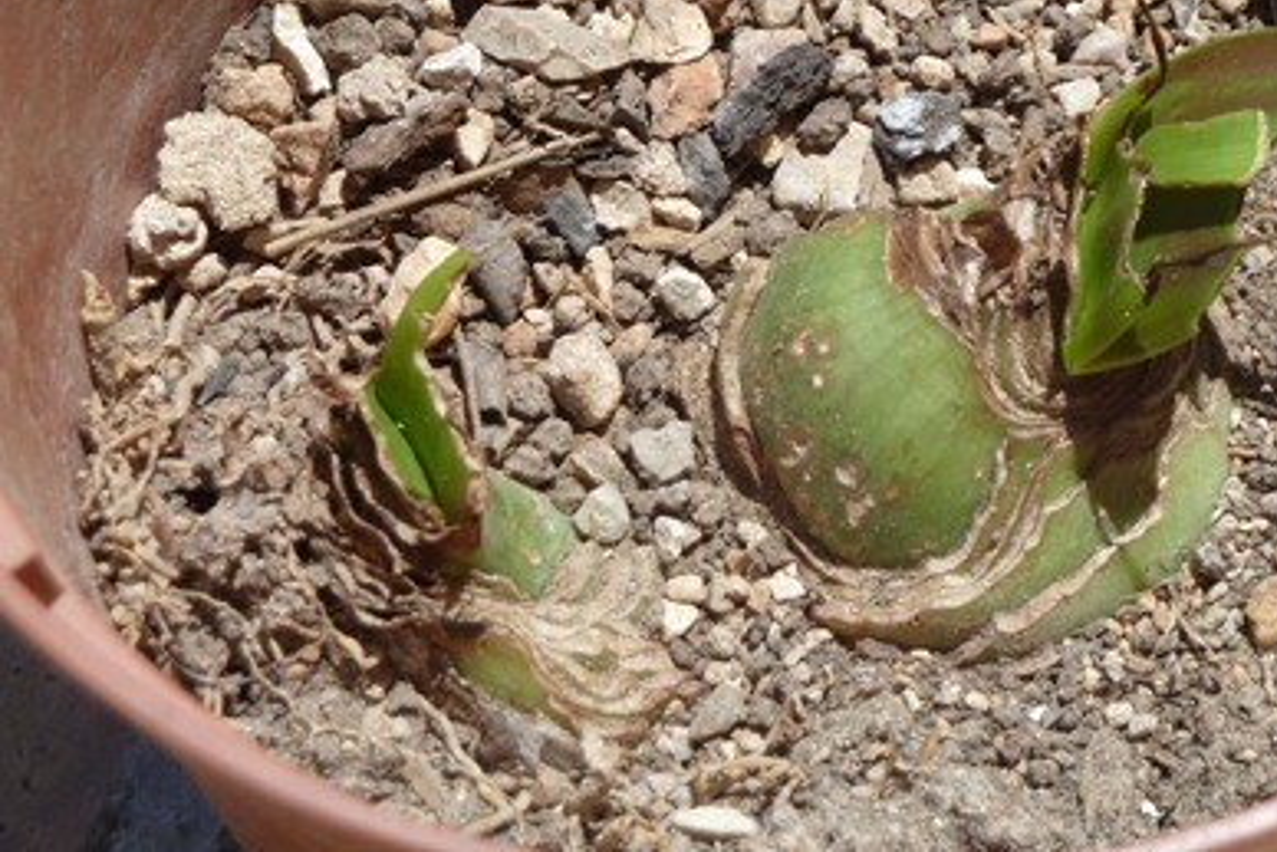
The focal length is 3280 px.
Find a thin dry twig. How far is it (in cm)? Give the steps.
Pixel: (419, 195)
Edge pixels: (261, 251), (597, 136)
Size in pixels = sqrt((597 - 261)^2 + (251 - 136)^2) = 355 px
True size: about 4.8 cm
Depth = focal length * true size / size in pixels = 3280 * 4.8 / 355 = 44.3 cm
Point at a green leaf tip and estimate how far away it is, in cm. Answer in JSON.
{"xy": [1183, 185], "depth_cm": 36.8}
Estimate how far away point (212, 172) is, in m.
0.44
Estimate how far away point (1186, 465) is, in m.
0.42
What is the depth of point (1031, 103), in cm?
46.4
